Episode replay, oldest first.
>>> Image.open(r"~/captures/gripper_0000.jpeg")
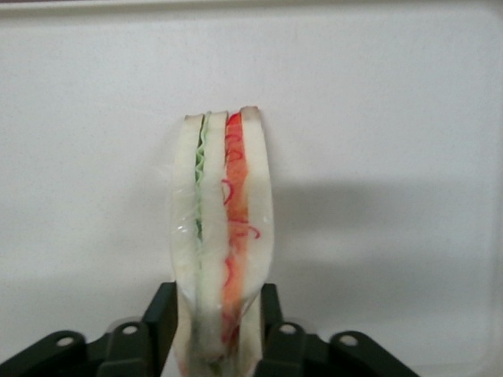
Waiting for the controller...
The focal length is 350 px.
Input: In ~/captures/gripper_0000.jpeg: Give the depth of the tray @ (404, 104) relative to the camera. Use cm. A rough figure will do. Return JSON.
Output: {"value_cm": 22}
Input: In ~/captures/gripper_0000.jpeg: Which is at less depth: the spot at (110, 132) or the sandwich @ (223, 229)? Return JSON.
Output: {"value": "sandwich @ (223, 229)"}
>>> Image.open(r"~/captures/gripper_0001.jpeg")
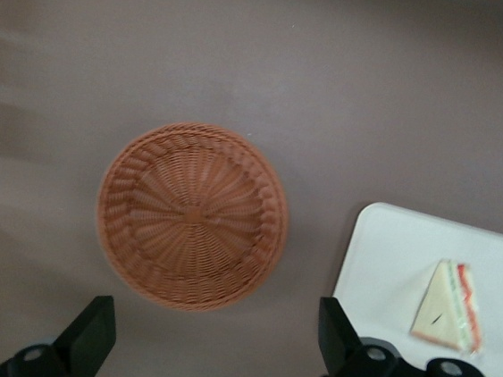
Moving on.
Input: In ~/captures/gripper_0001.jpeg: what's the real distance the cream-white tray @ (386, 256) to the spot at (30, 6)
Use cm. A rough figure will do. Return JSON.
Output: {"value_cm": 71}
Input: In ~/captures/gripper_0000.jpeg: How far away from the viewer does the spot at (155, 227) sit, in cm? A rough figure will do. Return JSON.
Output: {"value_cm": 22}
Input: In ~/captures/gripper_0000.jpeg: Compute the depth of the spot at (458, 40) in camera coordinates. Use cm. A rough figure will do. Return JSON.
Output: {"value_cm": 21}
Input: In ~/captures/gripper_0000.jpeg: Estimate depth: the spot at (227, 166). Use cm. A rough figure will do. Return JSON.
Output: {"value_cm": 17}
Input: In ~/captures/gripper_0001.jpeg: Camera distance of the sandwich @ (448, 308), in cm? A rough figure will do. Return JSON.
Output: {"value_cm": 54}
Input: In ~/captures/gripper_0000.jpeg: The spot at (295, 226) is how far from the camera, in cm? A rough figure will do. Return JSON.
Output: {"value_cm": 23}
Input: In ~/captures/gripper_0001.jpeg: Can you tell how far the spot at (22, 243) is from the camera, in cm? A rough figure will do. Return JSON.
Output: {"value_cm": 59}
